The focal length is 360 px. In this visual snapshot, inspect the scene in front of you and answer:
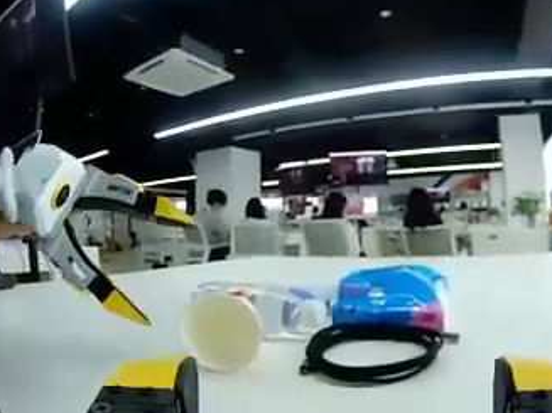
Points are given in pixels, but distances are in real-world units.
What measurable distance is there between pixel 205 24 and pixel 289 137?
8.762 ft

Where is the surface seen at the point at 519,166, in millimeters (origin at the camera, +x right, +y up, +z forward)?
(3593, 612, 4441)

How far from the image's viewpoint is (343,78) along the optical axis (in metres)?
4.336

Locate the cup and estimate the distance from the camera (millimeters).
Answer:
[223, 331], 315 millimeters

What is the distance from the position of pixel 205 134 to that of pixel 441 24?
379.1 centimetres

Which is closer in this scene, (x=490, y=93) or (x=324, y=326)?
(x=324, y=326)

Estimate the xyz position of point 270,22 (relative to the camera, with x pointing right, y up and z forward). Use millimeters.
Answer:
(-108, 1822, 3245)

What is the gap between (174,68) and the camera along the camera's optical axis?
3.589 meters

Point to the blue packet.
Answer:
[390,294]

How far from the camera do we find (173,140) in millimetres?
5669

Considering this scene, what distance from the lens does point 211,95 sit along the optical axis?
4.740 metres

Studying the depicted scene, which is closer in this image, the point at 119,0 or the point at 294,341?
the point at 294,341

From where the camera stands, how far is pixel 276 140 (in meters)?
5.668

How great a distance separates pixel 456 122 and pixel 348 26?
107.86 inches

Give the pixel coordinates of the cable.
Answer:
[372, 354]

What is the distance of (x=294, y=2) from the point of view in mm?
2934

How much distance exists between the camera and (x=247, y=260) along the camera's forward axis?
132.9 cm

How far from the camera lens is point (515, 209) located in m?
3.098

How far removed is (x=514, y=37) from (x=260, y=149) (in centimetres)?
403.6

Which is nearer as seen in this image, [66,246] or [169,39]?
[66,246]
